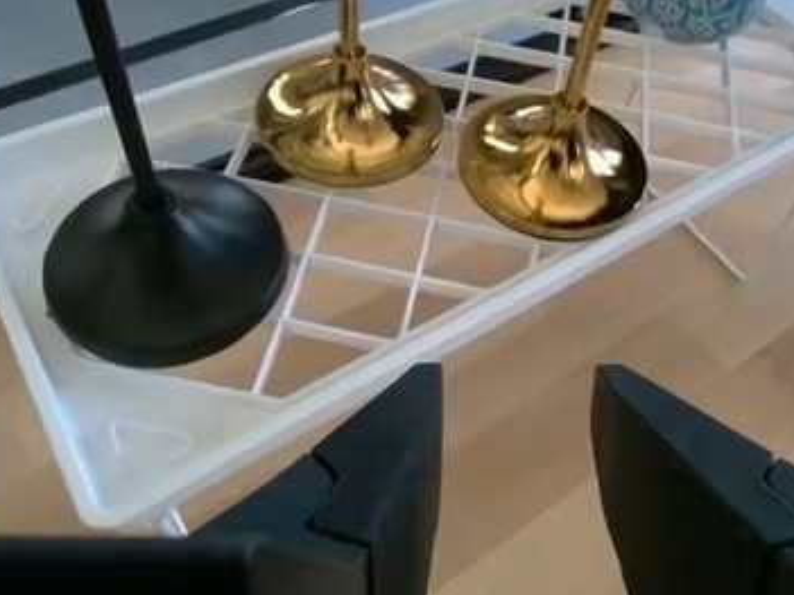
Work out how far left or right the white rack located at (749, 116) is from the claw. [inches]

right: 4.3

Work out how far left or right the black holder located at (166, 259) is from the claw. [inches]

left: 3.4

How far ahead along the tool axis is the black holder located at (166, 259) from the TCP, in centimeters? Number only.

9.1

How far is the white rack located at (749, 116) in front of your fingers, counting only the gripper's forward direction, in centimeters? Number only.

19.9

